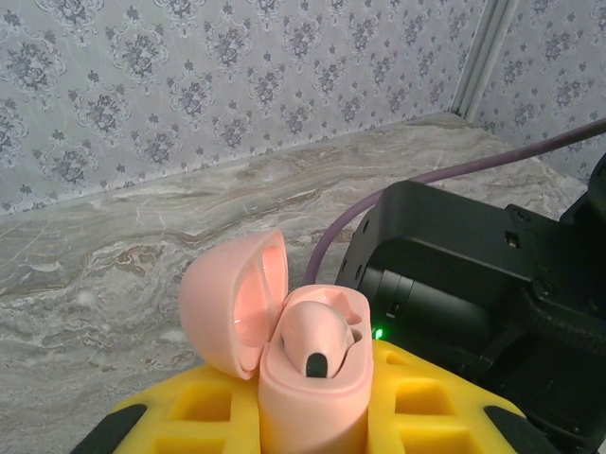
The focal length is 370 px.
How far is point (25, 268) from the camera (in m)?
0.401
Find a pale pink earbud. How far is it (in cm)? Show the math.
Pixel: (316, 333)
Opposite edges: (315, 377), (319, 302)
Apparent size = √((319 - 315)² + (377 - 302)²) = 75 px
Actual size ≈ 1.4 cm
Depth = focal length × actual size / apparent size = 370 × 1.4 / 75 = 6.9 cm
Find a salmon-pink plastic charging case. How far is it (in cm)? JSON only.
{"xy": [272, 323], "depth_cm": 7.8}
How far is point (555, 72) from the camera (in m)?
0.677
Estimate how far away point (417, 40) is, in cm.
67.6
